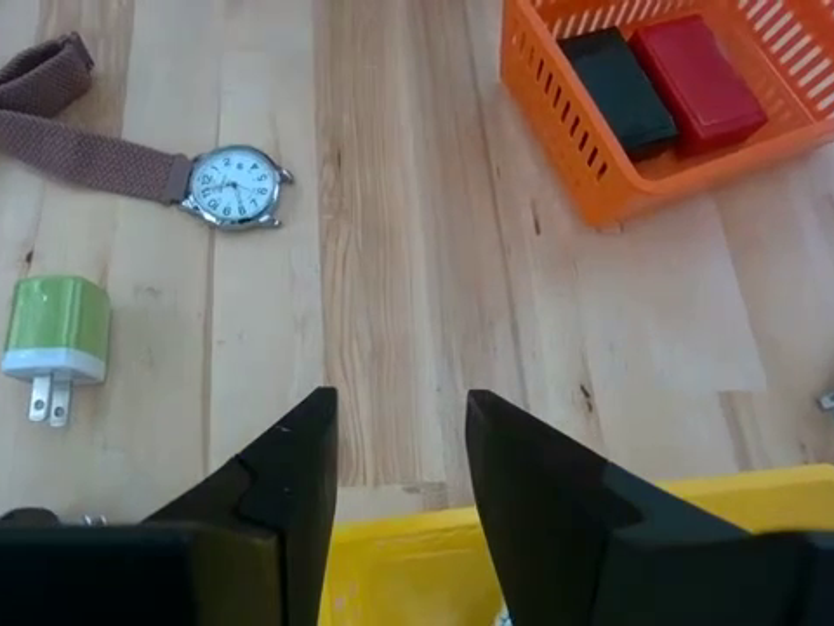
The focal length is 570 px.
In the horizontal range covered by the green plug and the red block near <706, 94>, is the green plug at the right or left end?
left
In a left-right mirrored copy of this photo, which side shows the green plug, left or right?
right
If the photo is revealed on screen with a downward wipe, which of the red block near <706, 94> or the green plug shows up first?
the red block
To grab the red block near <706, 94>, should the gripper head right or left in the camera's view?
right
